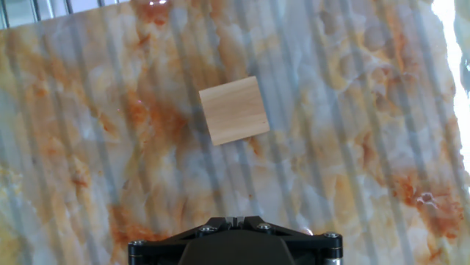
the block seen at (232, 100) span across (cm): 6.0
